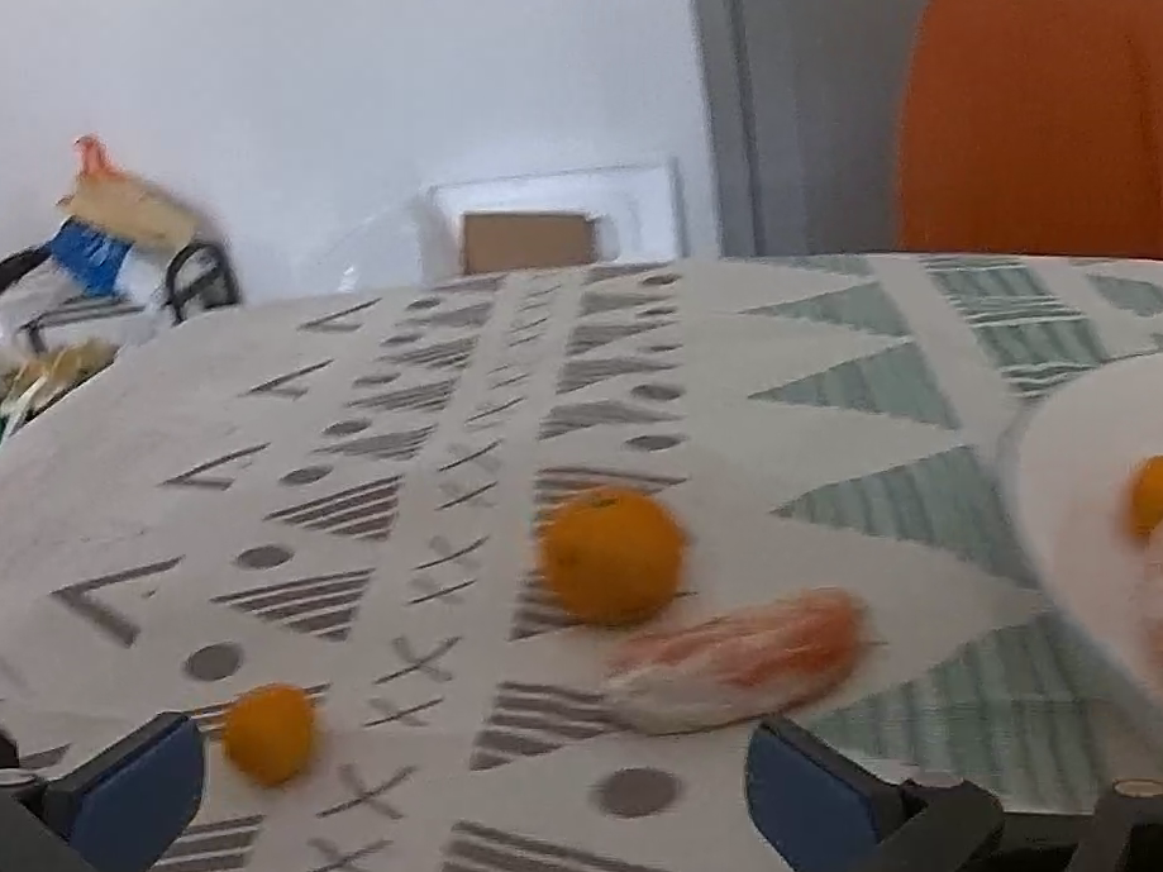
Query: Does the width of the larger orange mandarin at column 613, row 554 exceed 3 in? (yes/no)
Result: No.
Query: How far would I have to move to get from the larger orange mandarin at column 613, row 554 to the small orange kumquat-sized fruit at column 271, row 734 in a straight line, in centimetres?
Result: About 9.5 cm, straight-line.
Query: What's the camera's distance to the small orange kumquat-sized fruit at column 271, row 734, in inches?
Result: I'd say 8.5 in.
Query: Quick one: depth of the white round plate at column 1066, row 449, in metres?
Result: About 0.222 m from the camera.
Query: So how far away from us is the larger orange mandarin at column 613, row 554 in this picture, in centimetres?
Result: It's 23.8 cm away.
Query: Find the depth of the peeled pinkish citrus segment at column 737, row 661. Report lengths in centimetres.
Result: Roughly 20.3 cm from the viewpoint.
